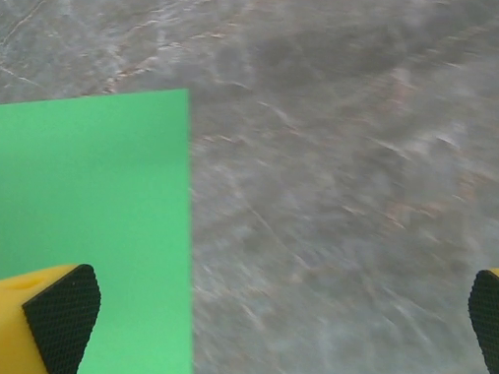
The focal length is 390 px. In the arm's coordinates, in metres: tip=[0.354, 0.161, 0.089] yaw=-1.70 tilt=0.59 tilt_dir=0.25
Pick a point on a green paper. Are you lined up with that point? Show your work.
Green paper: pixel (78, 181)
Going straight down, the gripper lands at: (325, 237)
Error right in the picture ≈ -0.125 m
Error up in the picture ≈ 0.023 m
Picture right, in the arm's axes = (cos(yaw), sin(yaw)) = (cos(-1.70), sin(-1.70)) = (-0.129, -0.992)
Picture up, in the arm's axes = (-sin(yaw), cos(yaw)) = (0.992, -0.129)
Move = error right * picture right + error up * picture up = -0.125 * (-0.129, -0.992) + 0.023 * (0.992, -0.129) = (0.039, 0.121) m
Target = tip + move = (0.354, 0.161) + (0.039, 0.121) = (0.393, 0.282) m
Length of the move = sqrt(0.039^2 + 0.121^2) = 0.127 m
Lined up (within 0.02 m)? 0.127 >= 0.02, so no
